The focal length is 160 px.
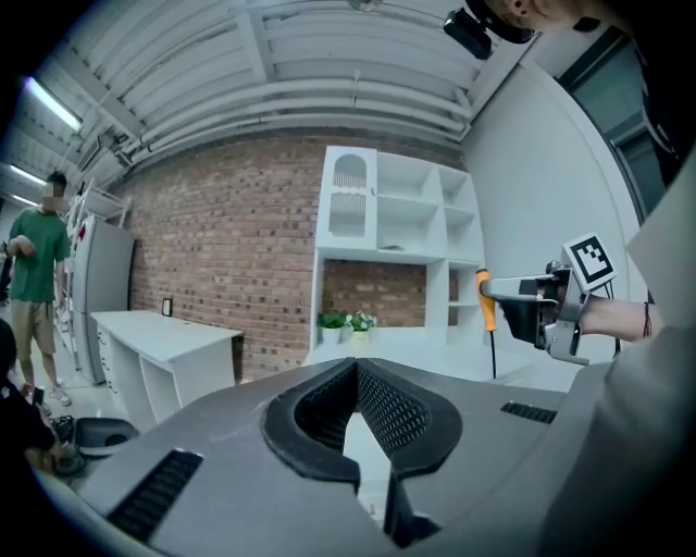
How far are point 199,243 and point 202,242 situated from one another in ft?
0.117

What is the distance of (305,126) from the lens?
1.181m

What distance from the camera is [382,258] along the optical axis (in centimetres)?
95.5

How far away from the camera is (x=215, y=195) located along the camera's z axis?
3.470 feet

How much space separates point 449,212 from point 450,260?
1.073 ft

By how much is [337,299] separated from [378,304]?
27.9cm

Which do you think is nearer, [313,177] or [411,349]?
[411,349]

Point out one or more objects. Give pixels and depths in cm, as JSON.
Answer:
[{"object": "screwdriver", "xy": [485, 302], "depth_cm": 20.6}]

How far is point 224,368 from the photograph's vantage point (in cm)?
77.1

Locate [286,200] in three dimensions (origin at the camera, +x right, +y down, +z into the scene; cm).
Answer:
(-47.4, -55.8, 110.2)

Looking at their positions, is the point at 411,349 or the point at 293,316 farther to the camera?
the point at 293,316

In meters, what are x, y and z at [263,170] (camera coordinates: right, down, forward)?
(-0.711, -0.866, 1.109)

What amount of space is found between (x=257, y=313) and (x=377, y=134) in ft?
5.946

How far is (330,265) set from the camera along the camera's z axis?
1084 millimetres

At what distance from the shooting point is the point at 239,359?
0.971 metres

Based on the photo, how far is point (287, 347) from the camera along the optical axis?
101.5 centimetres

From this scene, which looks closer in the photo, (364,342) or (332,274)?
(364,342)

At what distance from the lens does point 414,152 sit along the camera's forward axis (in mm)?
1235
